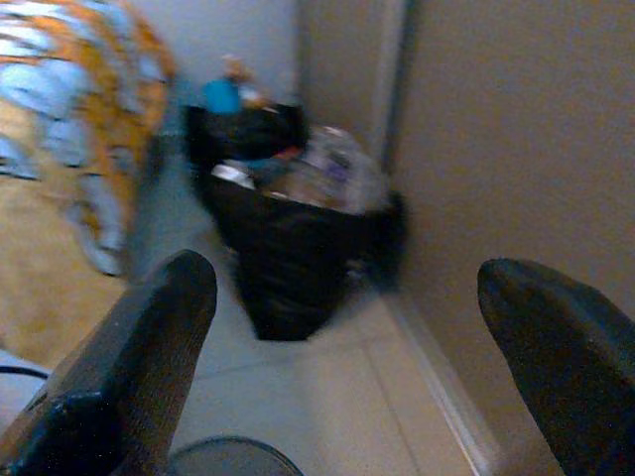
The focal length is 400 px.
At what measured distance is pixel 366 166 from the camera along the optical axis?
85.5cm

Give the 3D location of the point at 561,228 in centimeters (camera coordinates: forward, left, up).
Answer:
(49.6, -30.2, 0.7)

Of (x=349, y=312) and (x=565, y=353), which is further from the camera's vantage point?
(x=349, y=312)

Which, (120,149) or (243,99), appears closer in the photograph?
(120,149)

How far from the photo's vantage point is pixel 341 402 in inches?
33.01

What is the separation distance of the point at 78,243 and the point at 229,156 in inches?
24.04

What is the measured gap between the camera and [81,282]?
0.516m

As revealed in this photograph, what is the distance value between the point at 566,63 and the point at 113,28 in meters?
1.088

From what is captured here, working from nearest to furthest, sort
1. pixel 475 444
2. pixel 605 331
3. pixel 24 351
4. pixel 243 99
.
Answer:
pixel 605 331, pixel 24 351, pixel 475 444, pixel 243 99

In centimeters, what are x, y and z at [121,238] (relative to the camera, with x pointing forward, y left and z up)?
(74.8, 36.4, -0.8)

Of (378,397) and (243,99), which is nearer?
(378,397)

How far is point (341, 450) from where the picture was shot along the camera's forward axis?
0.770 meters

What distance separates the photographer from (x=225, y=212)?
907 millimetres

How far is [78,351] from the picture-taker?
0.209 feet

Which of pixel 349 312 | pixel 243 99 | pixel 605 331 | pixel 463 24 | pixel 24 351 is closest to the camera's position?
pixel 605 331

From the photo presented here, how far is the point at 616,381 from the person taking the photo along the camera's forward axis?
66 mm

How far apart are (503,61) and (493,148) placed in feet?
0.386

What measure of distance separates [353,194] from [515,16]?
42.6cm

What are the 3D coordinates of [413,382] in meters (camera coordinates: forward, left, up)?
(0.869, -0.208, -0.320)

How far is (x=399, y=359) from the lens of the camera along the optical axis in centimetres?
90.7

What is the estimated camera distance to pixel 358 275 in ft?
3.182

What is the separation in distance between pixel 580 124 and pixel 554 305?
47.1 cm

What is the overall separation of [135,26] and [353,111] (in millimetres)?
734
